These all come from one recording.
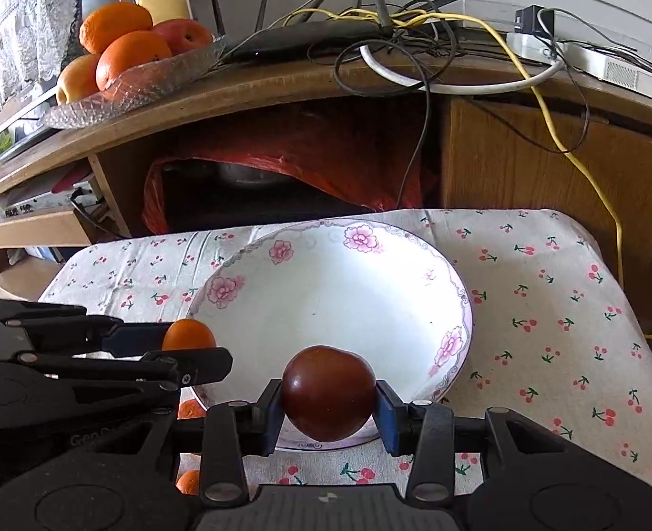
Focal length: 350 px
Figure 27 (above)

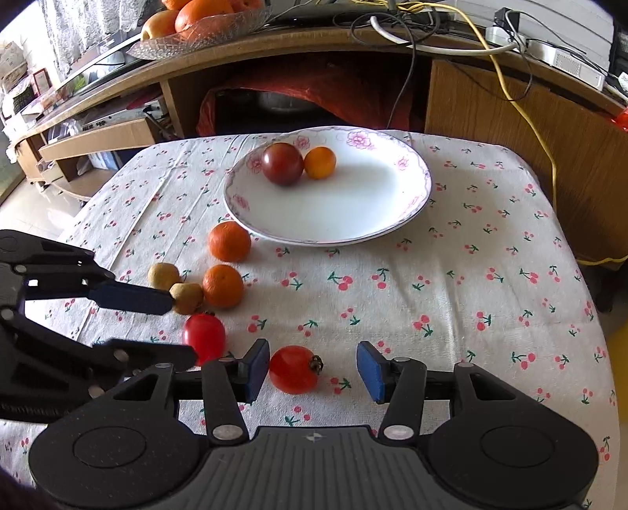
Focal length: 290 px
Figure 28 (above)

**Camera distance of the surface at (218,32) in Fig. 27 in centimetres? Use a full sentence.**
The camera is separated from the surface at (218,32) in Fig. 27 by 45.5 cm.

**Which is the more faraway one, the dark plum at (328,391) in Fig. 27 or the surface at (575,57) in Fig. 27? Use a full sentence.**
Of the dark plum at (328,391) in Fig. 27 and the surface at (575,57) in Fig. 27, the one farther from the camera is the surface at (575,57) in Fig. 27.

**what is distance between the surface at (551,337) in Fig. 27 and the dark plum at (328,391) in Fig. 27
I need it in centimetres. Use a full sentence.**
Taking depth into account, the surface at (551,337) in Fig. 27 and the dark plum at (328,391) in Fig. 27 are 17.2 cm apart.

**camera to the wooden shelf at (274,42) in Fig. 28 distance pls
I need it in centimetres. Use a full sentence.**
Judging by eye, the wooden shelf at (274,42) in Fig. 28 is 26.8 cm from the camera.

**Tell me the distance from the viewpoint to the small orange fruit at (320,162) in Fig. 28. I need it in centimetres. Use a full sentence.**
The small orange fruit at (320,162) in Fig. 28 has a depth from the camera of 26.1 cm.

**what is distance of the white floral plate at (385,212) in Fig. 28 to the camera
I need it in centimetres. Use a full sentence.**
Along the camera's viewing axis, the white floral plate at (385,212) in Fig. 28 is 23.6 cm out.

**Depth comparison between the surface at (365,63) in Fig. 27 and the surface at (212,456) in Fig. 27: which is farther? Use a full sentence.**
Of the surface at (365,63) in Fig. 27 and the surface at (212,456) in Fig. 27, the one sitting further away is the surface at (365,63) in Fig. 27.

